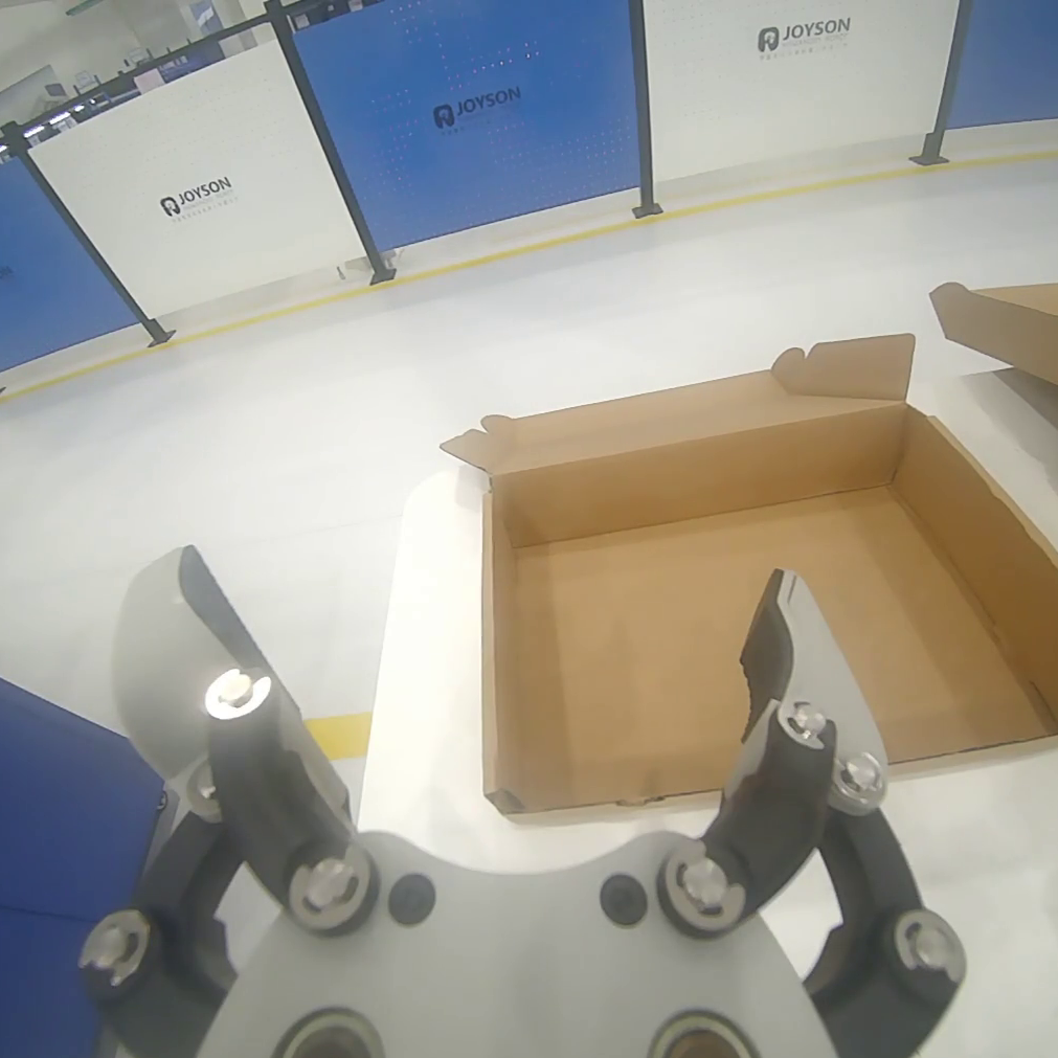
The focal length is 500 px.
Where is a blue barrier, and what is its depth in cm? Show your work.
Location: (465, 113)
Opposite edges: (334, 137), (632, 63)
Size in the image = sqrt((632 - 334)^2 + (137 - 63)^2) = 307 px
Real size ≈ 143.9 cm
Distance from the camera = focal length * real size / size in the image = 500 * 143.9 / 307 = 234.4 cm
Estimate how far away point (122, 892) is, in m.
0.908
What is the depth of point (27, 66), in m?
2.272
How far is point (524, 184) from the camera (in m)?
2.545
